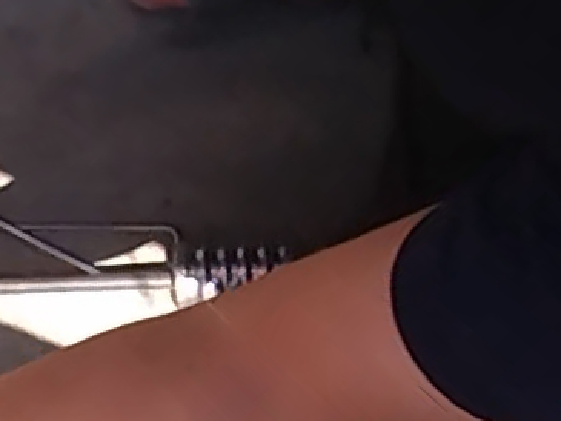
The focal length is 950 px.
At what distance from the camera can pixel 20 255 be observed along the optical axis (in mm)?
807

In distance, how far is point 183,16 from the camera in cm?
84.2

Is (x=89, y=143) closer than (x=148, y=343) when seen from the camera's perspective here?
No

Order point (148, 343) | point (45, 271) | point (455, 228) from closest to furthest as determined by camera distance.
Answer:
point (455, 228) → point (148, 343) → point (45, 271)

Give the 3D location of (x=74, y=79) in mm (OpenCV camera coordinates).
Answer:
(-186, -119, 846)

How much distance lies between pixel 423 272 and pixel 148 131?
0.572 meters

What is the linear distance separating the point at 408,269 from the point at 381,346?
2.6 centimetres

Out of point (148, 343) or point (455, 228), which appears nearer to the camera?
point (455, 228)

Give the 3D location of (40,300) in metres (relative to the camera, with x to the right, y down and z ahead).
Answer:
(-0.206, 0.077, 0.805)

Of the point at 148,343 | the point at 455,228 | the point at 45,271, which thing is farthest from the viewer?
the point at 45,271

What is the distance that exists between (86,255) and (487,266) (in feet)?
1.930

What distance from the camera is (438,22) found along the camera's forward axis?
0.431 m

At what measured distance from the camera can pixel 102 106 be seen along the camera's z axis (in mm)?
838

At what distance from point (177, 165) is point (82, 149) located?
8.6 cm

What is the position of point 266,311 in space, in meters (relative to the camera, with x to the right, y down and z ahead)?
(-0.005, 0.037, 0.352)

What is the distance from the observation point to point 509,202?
0.918ft

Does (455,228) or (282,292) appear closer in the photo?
(455,228)

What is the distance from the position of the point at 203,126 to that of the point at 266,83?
0.068 metres

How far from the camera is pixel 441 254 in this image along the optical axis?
295 millimetres

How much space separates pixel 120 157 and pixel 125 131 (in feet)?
0.078

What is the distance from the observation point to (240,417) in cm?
32.0

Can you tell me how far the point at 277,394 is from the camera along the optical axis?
32.1 centimetres

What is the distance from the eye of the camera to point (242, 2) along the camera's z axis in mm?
844
